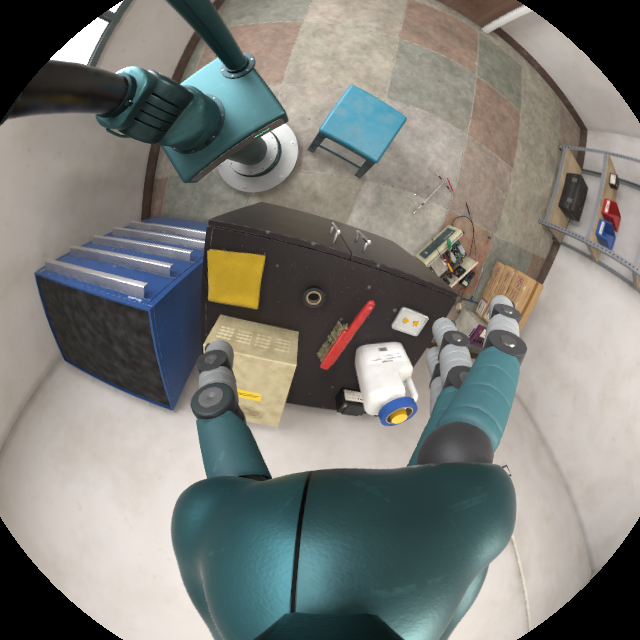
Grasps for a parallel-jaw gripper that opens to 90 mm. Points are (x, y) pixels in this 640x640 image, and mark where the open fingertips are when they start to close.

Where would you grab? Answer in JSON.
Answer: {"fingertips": [[298, 295], [327, 294]]}

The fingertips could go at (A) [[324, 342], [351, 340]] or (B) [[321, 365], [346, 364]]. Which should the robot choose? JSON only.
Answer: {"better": "A", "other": "off_balance"}

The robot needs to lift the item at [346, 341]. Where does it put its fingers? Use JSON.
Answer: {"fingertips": [[330, 334], [350, 343]]}

